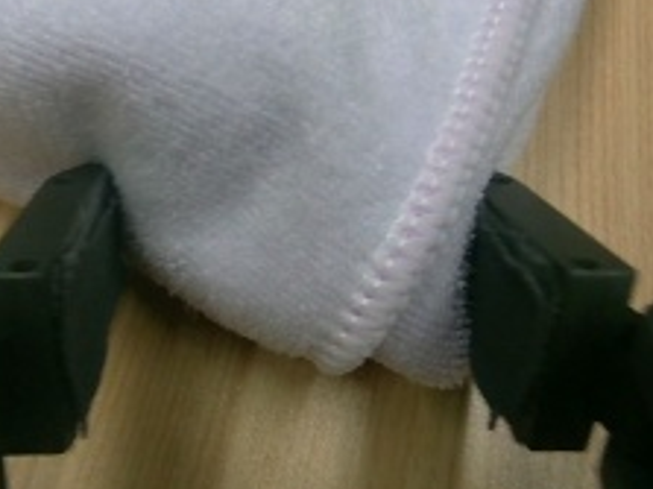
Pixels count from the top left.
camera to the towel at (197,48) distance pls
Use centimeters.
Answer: Its depth is about 8.8 cm.
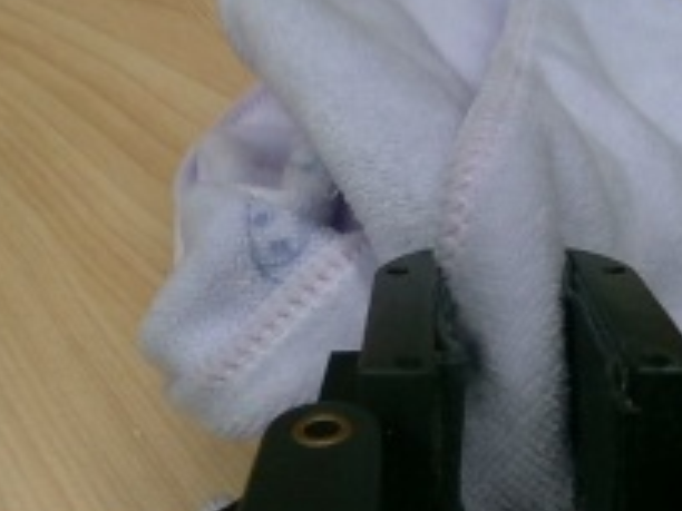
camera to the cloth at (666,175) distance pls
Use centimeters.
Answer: Its depth is about 16.2 cm.
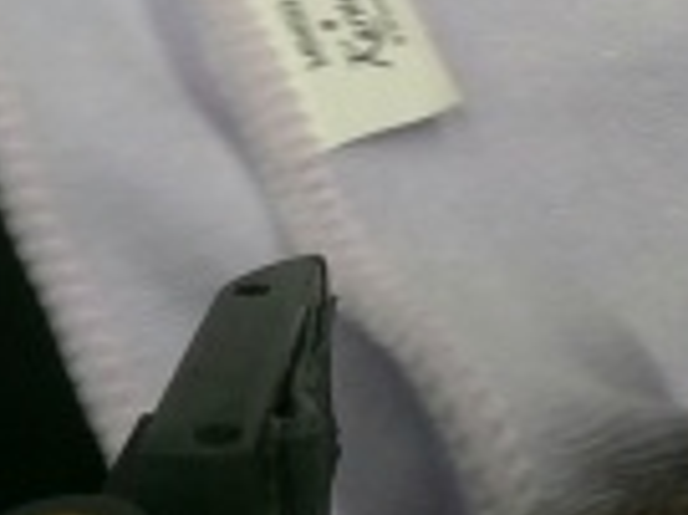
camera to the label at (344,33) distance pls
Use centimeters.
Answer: Its depth is about 16.3 cm.
